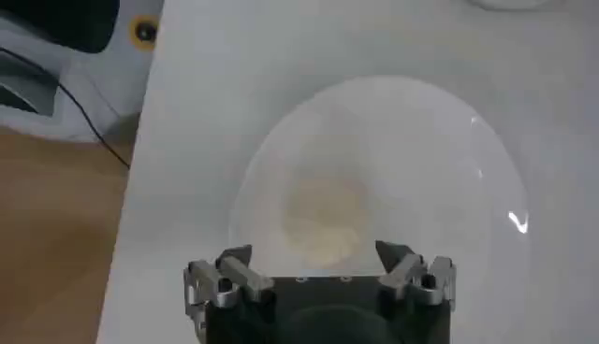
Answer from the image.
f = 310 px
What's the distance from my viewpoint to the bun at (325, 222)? Relative to the camera, the bun at (325, 222) sits at a depth of 0.291 meters.
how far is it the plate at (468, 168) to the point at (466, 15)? The straight-line distance between the plate at (468, 168) and the point at (466, 15) is 0.176 meters.
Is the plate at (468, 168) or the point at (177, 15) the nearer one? Depth-wise, of the plate at (468, 168) and the point at (177, 15), the nearer is the point at (177, 15).
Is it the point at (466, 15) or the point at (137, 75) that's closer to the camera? Looking at the point at (466, 15) and the point at (137, 75), the camera sits closer to the point at (466, 15).
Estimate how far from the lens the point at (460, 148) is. In this image, the depth of the point at (460, 148) is roughly 0.316 meters.
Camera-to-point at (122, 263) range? The distance from the camera to the point at (122, 263) is 0.263 meters.
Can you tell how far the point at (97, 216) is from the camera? The camera is separated from the point at (97, 216) by 0.907 meters.
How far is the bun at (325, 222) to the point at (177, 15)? The 3D distance between the bun at (325, 222) and the point at (177, 15) comes to 0.237 meters.
